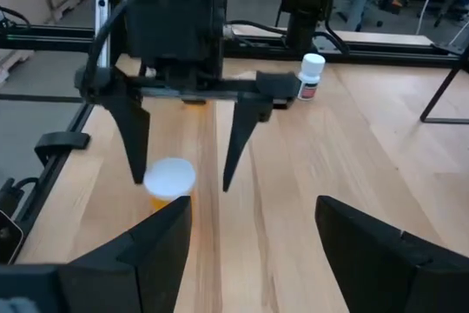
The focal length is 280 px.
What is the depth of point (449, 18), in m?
3.30
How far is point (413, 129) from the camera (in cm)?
42.8
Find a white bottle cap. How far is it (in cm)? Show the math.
Pixel: (313, 61)
Edges: (309, 76), (315, 54)
Apparent size = sqrt((315 - 309)^2 + (76 - 54)^2) = 23 px
Physical size ≈ 3.5 cm
Depth = focal length * physical size / apparent size = 280 * 3.5 / 23 = 42.6 cm
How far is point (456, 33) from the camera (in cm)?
297.3
